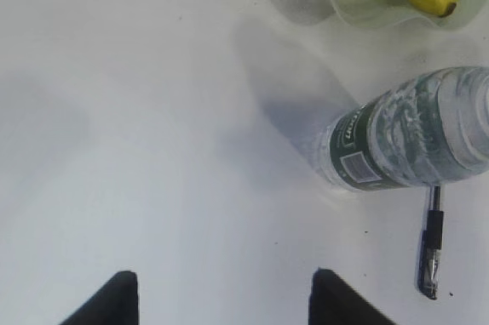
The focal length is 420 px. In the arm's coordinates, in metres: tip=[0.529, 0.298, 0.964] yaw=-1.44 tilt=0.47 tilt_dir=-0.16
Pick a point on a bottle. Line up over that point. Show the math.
Bottle: pixel (422, 135)
Where the gripper would land: (182, 255)
Offset right in the image ≈ 0.109 m
Offset up in the image ≈ 0.067 m
Image right, in the arm's axes = (cos(yaw), sin(yaw)) = (cos(-1.44), sin(-1.44)) = (0.130, -0.991)
Image up, in the arm's axes = (-sin(yaw), cos(yaw)) = (0.991, 0.130)
Move = offset right × image right + offset up × image up = 0.109 × (0.130, -0.991) + 0.067 × (0.991, 0.130) = (0.081, -0.099) m
New position = tip + move = (0.529, 0.298) + (0.081, -0.099) = (0.610, 0.199) m
Distance to move = √(0.081² + (-0.099)²) = 0.128 m
Lined up already (within 0.02 m)? 0.128 ≥ 0.02, so no
